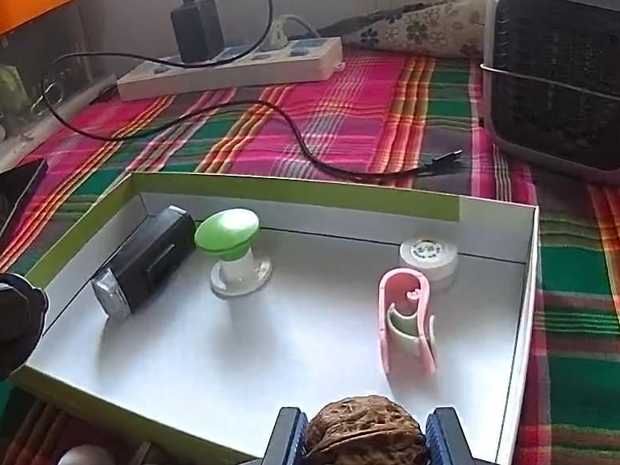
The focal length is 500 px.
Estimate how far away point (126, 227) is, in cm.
28.5
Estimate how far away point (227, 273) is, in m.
0.241
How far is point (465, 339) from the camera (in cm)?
20.9
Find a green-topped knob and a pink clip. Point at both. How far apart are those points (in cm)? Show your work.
Green-topped knob: pixel (224, 235), depth ≈ 22.8 cm
Pink clip: pixel (403, 290), depth ≈ 21.7 cm
Difference across the image ≈ 8.7 cm
Depth difference = 22.8 − 21.7 = 1.1 cm
Straight-line distance = √(difference across the image² + depth difference²) = √(8.7² + 1.1²) = 8.8 cm
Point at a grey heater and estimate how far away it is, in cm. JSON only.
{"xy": [577, 53], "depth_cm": 23.9}
